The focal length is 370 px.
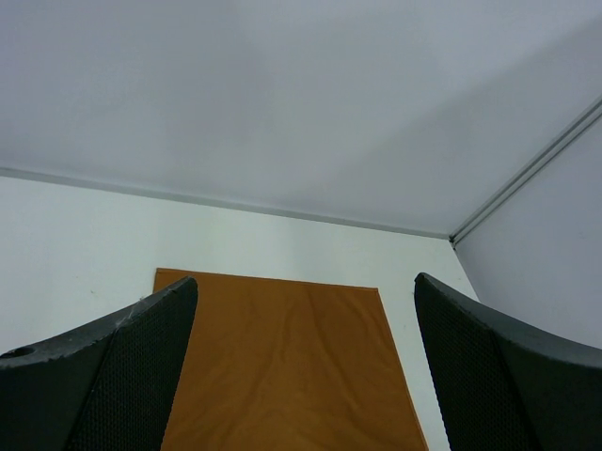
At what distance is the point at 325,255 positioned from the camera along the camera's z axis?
864mm

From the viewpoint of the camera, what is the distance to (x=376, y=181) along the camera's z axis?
2.919ft

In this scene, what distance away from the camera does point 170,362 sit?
0.12m

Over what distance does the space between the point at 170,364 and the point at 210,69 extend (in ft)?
1.87

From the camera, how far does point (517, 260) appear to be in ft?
3.17

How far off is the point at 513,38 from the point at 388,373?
666 mm

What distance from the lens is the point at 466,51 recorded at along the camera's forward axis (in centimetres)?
66.1

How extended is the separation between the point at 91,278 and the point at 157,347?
59.3cm

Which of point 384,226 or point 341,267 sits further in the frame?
point 384,226

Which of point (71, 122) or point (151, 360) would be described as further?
point (71, 122)

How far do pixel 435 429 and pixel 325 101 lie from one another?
0.65m

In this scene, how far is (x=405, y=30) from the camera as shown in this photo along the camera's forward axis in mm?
607

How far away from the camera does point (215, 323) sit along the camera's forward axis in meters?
0.65

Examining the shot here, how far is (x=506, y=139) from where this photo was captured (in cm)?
86.3

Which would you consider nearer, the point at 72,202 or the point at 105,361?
the point at 105,361

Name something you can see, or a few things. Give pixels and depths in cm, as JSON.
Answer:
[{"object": "napkin", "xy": [293, 367], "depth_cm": 65.4}]

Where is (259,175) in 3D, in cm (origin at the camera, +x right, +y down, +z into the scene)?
(-10.1, -11.2, 79.7)

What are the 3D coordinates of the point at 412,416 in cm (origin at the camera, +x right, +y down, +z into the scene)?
(19.9, 35.4, 68.6)
